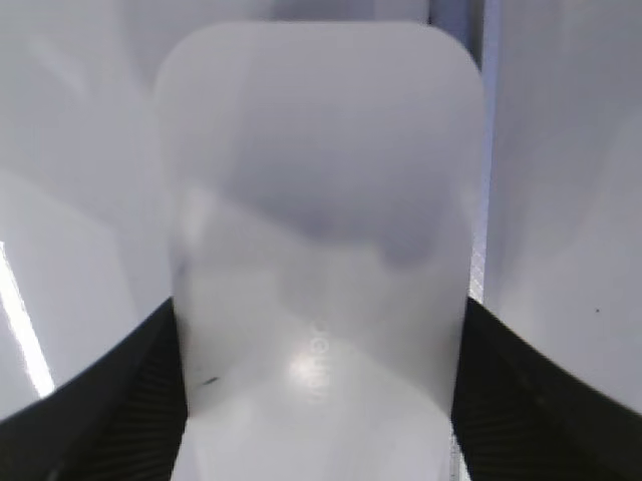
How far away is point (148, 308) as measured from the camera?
6.30 inches

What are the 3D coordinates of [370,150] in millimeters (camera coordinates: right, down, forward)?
(9, -13, 91)

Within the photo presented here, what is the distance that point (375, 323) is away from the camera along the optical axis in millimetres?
102

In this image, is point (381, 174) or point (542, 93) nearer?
point (381, 174)

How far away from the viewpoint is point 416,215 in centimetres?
9.5

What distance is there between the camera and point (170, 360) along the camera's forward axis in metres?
0.096

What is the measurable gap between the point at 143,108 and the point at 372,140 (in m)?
0.075

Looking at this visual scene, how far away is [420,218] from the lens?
0.313 ft

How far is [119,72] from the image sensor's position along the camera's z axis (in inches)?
5.18

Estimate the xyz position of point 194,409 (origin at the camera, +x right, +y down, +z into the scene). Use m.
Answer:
(-0.029, 0.042, 0.110)

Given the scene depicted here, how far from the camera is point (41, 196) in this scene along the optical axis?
14.3cm

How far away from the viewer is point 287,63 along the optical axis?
0.284 feet

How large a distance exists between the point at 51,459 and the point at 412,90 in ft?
0.253

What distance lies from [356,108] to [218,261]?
4.0 centimetres

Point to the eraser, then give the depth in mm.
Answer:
(321, 221), 95 mm

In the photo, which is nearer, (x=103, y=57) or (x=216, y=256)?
(x=216, y=256)

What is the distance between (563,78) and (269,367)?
11.5 centimetres
